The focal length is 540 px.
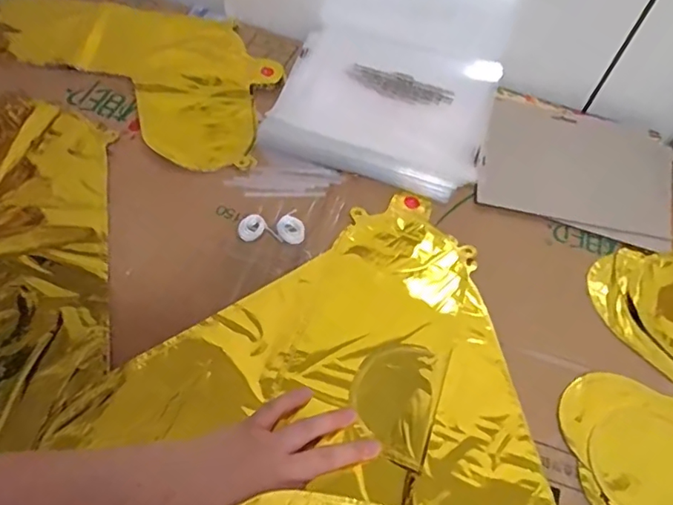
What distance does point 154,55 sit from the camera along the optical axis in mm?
629

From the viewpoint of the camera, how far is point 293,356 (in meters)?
0.43

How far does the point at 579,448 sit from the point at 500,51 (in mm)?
449

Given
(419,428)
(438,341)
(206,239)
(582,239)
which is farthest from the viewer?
(582,239)

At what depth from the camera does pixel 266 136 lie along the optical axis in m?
0.57

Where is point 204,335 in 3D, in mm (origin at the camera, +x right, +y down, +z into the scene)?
(-108, 69, 429)

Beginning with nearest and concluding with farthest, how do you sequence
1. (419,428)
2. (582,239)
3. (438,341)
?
1. (419,428)
2. (438,341)
3. (582,239)

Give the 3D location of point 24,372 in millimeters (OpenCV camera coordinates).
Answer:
(-242, 94, 398)

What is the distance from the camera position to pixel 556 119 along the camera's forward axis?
0.65 meters

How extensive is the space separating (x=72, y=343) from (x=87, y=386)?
42 millimetres

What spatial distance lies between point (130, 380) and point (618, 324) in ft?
1.38

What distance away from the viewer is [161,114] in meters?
0.58

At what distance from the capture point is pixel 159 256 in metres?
0.47

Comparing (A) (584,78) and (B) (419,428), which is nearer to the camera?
(B) (419,428)

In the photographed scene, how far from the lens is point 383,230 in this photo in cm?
51.9

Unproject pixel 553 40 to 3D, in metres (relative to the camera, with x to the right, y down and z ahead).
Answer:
(0.241, -0.235, 0.640)

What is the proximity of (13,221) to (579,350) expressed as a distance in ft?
1.69

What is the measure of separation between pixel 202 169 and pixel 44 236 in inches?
6.27

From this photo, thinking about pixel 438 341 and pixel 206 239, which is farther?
pixel 206 239

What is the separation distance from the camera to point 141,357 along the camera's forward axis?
40.9cm

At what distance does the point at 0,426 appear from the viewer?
372 millimetres

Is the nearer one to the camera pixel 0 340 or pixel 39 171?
pixel 0 340

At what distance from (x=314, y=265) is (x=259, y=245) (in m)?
0.06
